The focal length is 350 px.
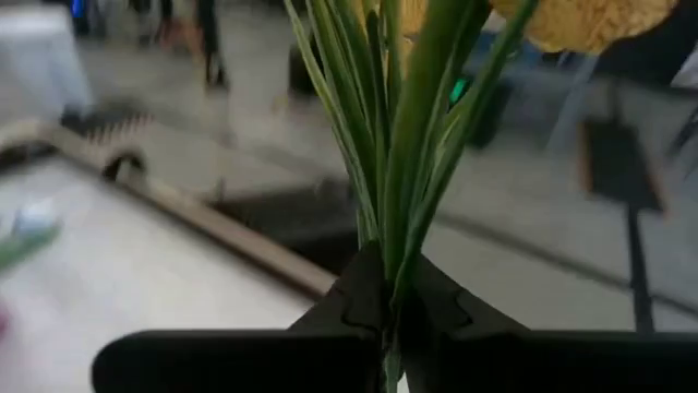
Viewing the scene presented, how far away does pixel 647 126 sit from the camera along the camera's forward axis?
9.932 feet

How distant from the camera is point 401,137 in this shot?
0.276 ft

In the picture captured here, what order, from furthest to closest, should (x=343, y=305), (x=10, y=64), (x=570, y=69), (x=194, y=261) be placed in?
(x=570, y=69) > (x=10, y=64) > (x=194, y=261) > (x=343, y=305)

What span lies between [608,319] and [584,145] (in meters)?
1.69

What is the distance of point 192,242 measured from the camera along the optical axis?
18.60 inches

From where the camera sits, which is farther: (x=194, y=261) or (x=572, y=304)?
(x=572, y=304)

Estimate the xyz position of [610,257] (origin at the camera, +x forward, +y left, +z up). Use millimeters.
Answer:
(1710, -1261, -288)

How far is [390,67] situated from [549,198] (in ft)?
7.56

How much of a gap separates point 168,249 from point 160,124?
2216mm

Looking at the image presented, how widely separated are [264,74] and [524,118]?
7.499ft

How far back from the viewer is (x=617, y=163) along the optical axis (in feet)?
8.12

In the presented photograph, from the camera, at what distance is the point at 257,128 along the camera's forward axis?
2404mm

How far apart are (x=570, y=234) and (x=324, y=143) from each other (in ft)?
4.97

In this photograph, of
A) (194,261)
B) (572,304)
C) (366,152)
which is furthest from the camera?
(572,304)

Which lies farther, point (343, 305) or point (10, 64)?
point (10, 64)

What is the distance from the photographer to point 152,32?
3401 millimetres

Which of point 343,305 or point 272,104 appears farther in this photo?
point 272,104

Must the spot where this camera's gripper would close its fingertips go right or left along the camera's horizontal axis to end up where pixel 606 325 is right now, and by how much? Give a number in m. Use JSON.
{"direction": "right", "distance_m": 1.005}

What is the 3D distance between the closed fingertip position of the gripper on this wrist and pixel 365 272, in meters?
0.03

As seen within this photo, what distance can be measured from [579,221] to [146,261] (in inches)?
83.21

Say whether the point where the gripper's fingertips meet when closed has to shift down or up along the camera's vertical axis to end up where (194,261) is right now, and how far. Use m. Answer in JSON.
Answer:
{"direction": "down", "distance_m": 0.062}

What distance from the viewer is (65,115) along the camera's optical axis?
2317 millimetres

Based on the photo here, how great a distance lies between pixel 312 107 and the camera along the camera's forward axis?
8.939ft

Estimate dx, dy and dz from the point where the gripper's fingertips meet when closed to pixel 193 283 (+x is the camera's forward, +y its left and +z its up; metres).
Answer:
(0.310, 0.202, -0.083)

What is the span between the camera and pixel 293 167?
2060mm

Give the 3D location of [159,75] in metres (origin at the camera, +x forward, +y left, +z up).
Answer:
(2.985, 1.658, 1.048)

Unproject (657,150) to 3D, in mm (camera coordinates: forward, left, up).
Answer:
(2680, -2341, 372)
